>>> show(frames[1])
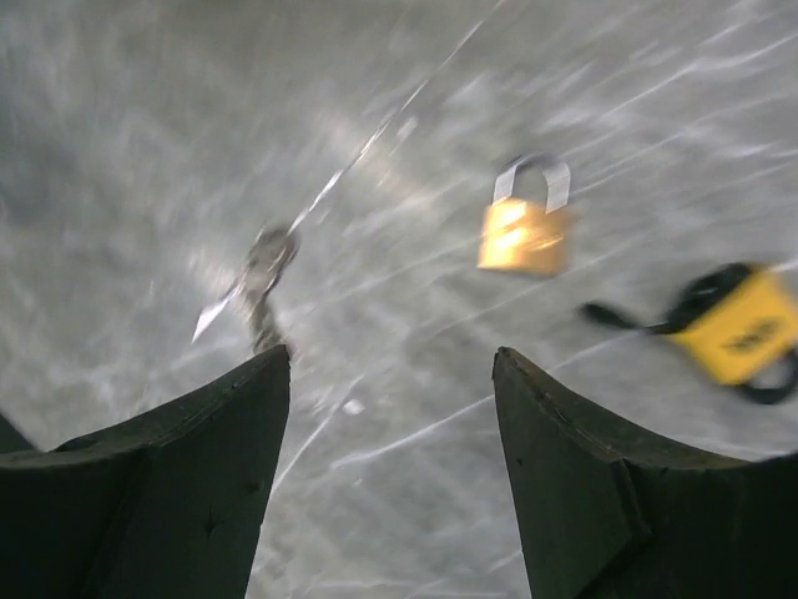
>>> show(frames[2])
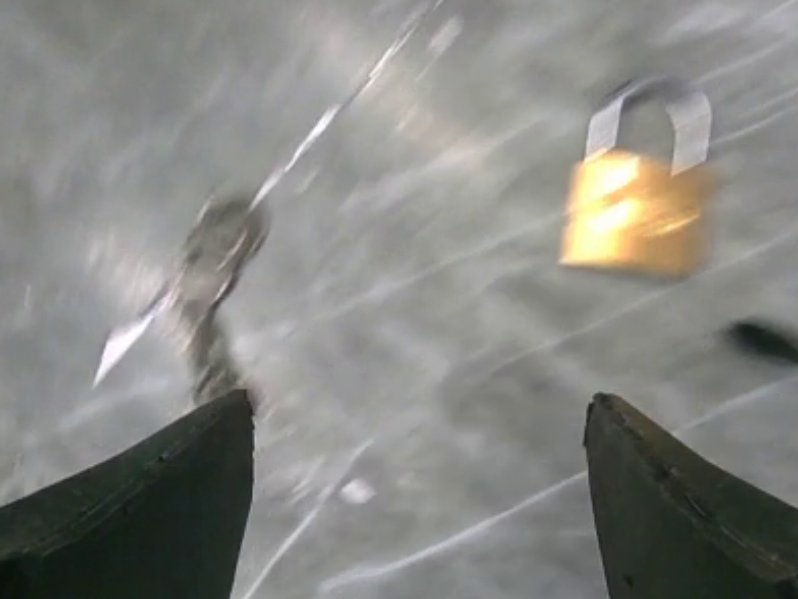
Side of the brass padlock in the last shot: right.
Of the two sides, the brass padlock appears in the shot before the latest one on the right.
